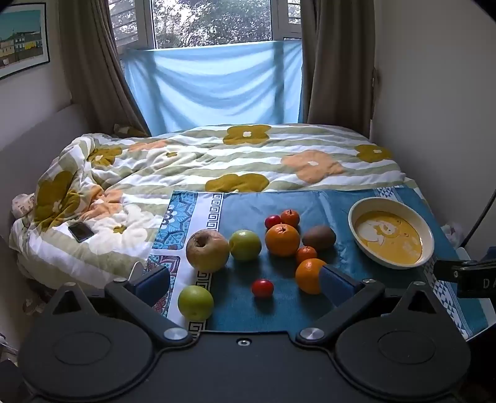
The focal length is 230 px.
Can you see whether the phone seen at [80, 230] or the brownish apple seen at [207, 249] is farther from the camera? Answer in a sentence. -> Comparing the brownish apple seen at [207, 249] and the phone seen at [80, 230], the more distant object is the phone.
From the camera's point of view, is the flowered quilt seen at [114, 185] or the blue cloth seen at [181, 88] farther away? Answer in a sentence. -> Comparing the flowered quilt seen at [114, 185] and the blue cloth seen at [181, 88], the more distant object is the blue cloth.
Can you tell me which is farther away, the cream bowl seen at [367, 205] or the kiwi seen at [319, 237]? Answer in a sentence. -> Of the cream bowl seen at [367, 205] and the kiwi seen at [319, 237], the more distant from the viewpoint is the cream bowl.
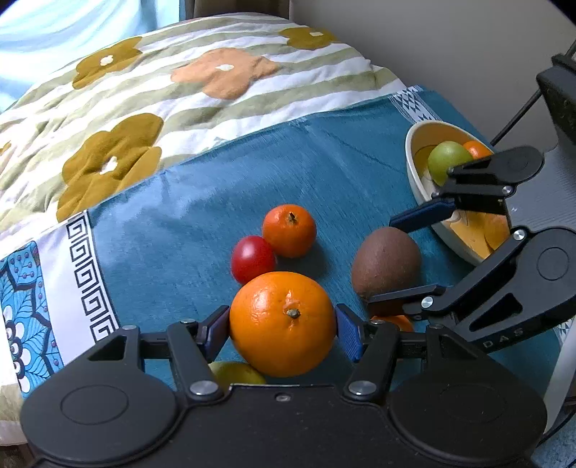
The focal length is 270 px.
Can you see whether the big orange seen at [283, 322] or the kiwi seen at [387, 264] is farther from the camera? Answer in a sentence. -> Comparing the kiwi seen at [387, 264] and the big orange seen at [283, 322], the more distant object is the kiwi.
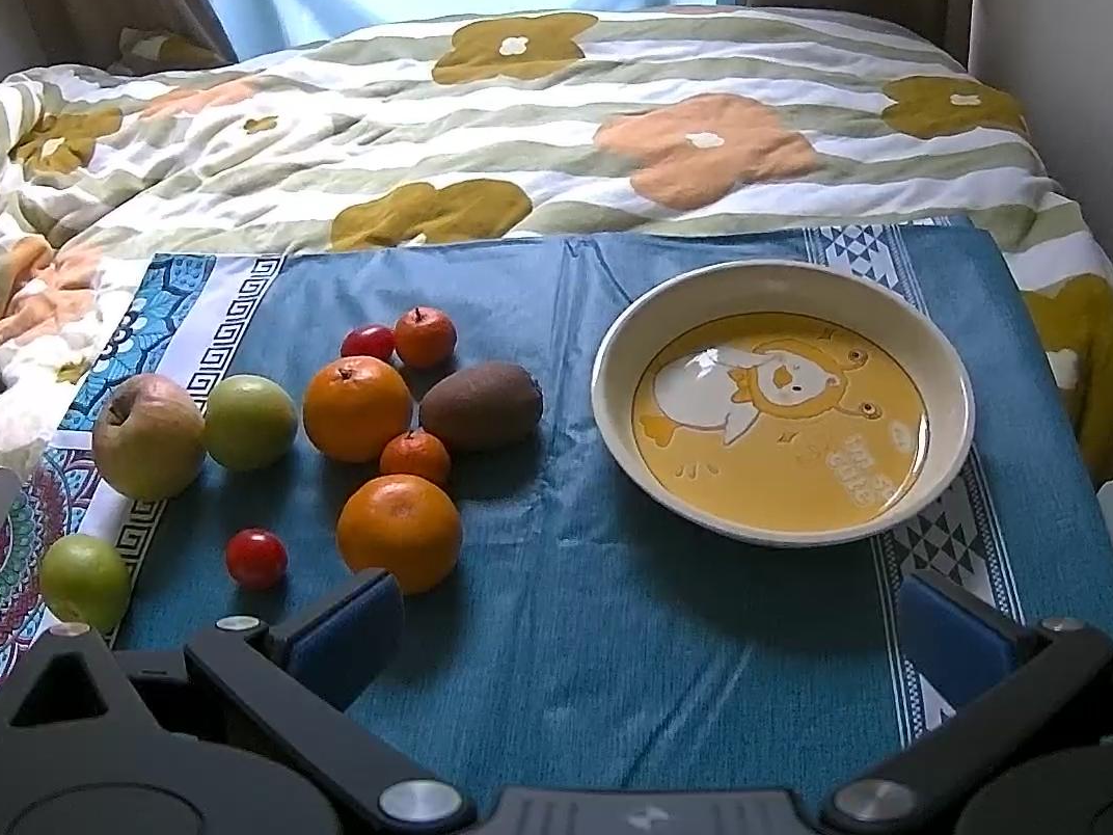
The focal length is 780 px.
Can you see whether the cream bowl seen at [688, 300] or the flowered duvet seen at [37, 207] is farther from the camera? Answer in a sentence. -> Comparing the flowered duvet seen at [37, 207] and the cream bowl seen at [688, 300], the more distant object is the flowered duvet.
